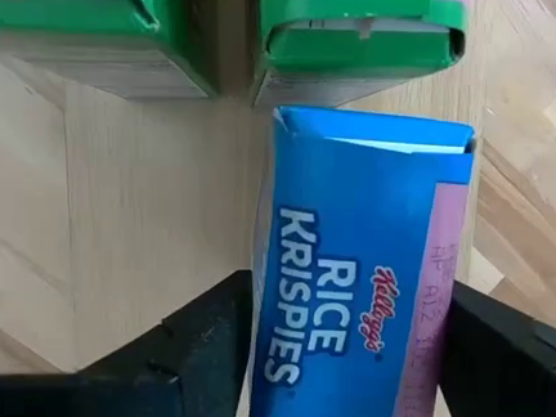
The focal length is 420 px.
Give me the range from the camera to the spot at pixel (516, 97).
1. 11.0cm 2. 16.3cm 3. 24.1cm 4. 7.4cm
3.
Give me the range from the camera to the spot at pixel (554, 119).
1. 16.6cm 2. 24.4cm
2.
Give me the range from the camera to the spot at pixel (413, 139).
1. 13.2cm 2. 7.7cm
2.
